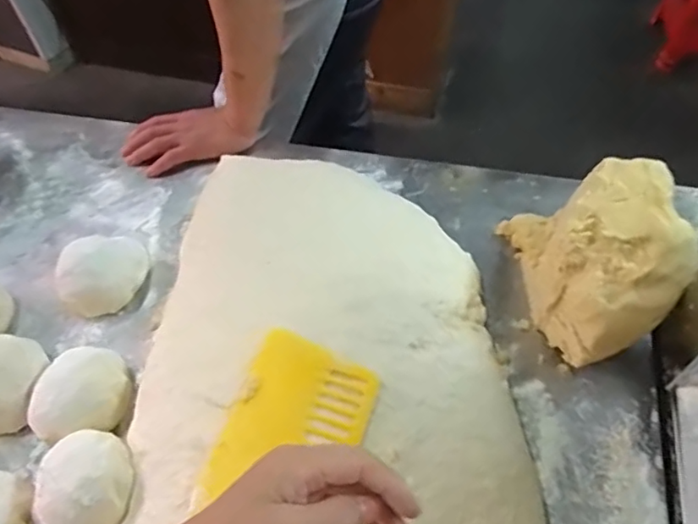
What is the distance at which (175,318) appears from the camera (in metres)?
0.618

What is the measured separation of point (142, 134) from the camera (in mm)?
795

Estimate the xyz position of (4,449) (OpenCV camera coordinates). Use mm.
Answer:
(-343, 186, 582)

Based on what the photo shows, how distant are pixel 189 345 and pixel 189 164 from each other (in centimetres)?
30.2

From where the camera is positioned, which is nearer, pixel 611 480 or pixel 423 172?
pixel 611 480

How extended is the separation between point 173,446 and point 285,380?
0.115 meters

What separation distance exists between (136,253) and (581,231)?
0.489 metres

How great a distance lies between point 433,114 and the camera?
6.669ft

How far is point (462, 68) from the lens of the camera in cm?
210.3

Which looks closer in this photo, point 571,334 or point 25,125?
point 571,334

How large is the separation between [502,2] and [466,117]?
1.526 ft

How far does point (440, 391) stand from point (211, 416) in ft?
0.686

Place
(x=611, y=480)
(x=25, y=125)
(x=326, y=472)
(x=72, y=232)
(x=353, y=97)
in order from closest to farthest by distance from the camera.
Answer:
(x=326, y=472), (x=611, y=480), (x=72, y=232), (x=25, y=125), (x=353, y=97)

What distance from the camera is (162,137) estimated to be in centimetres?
78.3

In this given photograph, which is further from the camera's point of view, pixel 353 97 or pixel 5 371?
pixel 353 97

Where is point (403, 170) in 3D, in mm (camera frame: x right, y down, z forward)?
(73, -122, 763)

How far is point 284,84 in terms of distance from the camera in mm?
1007

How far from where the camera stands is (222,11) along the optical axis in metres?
0.670

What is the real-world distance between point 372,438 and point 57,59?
2.328m

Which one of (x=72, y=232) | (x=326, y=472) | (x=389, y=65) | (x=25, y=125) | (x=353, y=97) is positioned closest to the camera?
(x=326, y=472)

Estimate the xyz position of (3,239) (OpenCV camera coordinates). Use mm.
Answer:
(-431, -29, 728)

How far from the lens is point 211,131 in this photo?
792 millimetres

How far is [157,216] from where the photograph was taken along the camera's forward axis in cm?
73.6
